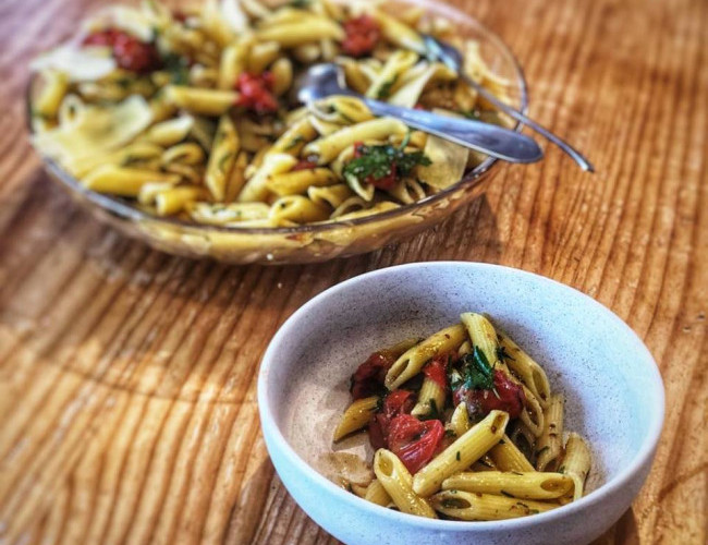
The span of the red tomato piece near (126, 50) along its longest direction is 0.05 metres.
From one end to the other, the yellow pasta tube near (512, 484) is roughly 0.06 metres.
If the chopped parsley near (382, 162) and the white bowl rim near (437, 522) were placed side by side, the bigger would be the white bowl rim.
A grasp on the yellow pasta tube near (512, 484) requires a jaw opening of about 0.01 metres.
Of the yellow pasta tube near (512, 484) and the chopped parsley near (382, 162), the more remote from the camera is the chopped parsley.
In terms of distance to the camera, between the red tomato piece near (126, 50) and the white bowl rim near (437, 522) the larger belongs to the red tomato piece.
